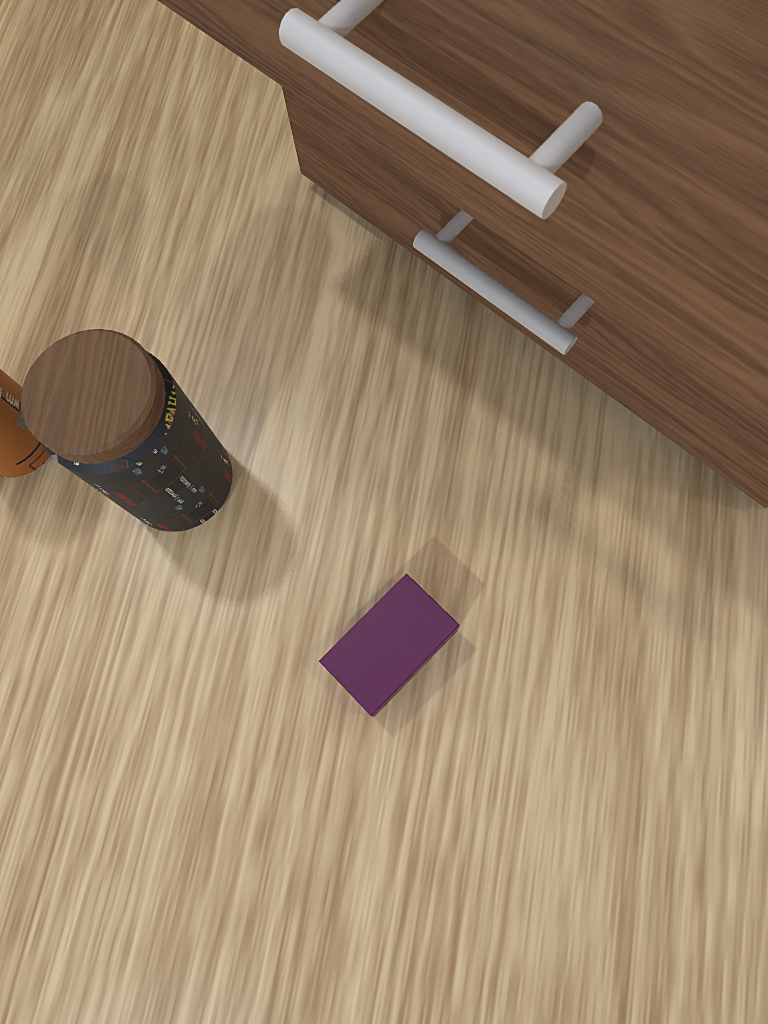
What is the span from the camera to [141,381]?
12.55 inches

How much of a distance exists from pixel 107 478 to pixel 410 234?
0.246m

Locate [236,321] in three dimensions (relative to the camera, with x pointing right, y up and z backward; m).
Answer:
(-0.098, 0.127, -0.474)

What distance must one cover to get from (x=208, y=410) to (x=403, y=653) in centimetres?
20.2

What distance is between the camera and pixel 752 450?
0.375m

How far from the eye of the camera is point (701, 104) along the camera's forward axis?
7.04 inches

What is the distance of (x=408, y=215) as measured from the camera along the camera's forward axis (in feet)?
1.425

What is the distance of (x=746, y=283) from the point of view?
0.213m

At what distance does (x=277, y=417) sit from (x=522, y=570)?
0.180m

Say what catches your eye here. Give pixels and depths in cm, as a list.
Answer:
- block (389, 645): 38.1 cm

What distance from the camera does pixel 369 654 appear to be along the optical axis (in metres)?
0.380

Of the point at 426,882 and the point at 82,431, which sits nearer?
the point at 82,431

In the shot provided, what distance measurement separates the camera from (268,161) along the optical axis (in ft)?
1.671

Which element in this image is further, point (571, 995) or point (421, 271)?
point (421, 271)

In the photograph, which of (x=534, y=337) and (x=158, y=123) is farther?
(x=158, y=123)

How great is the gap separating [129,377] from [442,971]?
330mm

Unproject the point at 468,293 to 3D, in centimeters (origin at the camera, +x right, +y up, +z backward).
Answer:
(5.4, 14.0, -45.6)

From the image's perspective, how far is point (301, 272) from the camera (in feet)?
1.582
